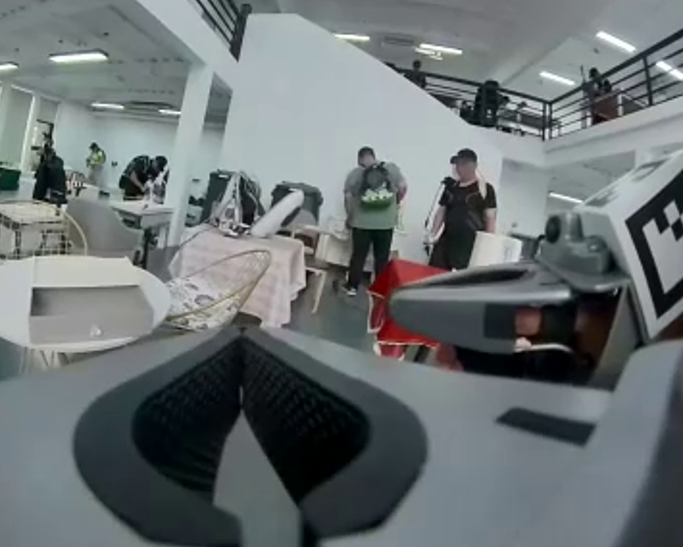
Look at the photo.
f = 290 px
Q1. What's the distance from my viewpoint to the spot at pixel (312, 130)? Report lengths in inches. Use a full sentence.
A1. The spot at pixel (312, 130) lies at roughly 145.8 inches from the camera.

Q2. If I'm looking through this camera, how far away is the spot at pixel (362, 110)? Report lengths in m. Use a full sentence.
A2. Measured from the camera, the spot at pixel (362, 110) is 3.680 metres away.

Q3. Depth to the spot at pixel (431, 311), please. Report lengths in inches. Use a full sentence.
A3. Measured from the camera, the spot at pixel (431, 311) is 6.9 inches away.

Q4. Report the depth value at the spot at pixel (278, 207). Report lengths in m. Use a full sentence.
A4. From the viewpoint of this photo, the spot at pixel (278, 207) is 1.721 metres away.

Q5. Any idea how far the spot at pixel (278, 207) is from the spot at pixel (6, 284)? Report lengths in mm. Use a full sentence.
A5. The vector from the spot at pixel (278, 207) to the spot at pixel (6, 284) has a length of 1453 millimetres.

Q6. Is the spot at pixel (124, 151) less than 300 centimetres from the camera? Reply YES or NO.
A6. NO

